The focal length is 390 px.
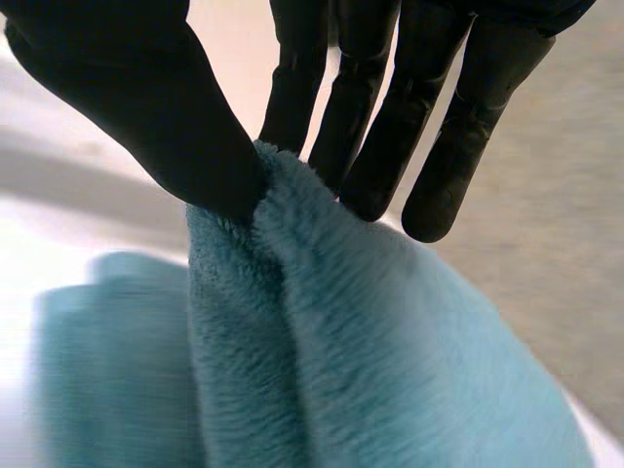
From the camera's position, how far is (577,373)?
519 mm

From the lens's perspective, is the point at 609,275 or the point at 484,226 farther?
the point at 484,226

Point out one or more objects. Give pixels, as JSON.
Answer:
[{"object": "towel", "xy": [390, 370]}]

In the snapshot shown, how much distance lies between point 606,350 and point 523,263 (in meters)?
0.15

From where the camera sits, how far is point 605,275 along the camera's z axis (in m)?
0.52

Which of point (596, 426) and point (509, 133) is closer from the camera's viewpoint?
point (596, 426)

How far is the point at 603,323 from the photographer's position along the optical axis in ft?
1.68

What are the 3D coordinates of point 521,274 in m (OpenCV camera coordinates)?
(0.333, 0.068, 0.598)

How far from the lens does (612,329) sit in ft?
1.65

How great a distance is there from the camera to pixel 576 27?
60.8 centimetres

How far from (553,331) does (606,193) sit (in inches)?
8.27

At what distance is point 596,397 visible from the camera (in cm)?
50.1

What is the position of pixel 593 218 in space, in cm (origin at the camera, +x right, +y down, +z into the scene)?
(40.5, -1.7, 54.1)

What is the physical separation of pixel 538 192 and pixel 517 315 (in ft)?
0.64

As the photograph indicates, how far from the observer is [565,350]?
53.5cm

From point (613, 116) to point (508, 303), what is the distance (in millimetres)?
311

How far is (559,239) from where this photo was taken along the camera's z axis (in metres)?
0.57
